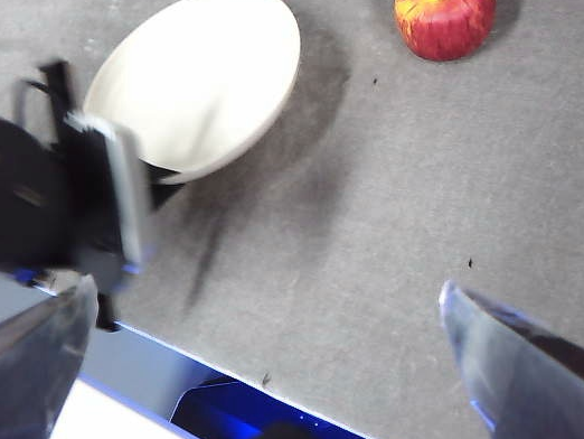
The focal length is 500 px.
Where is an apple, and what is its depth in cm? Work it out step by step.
Location: (443, 6)
Edge pixels: (394, 6), (495, 6)
Apparent size = 495 − 394 = 101 px
Real size ≈ 6.7 cm
Depth = focal length × real size ÷ apparent size = 500 × 6.7 ÷ 101 = 33.2 cm
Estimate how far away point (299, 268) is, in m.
0.377
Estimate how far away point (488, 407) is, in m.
0.112
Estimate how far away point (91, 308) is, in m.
0.126
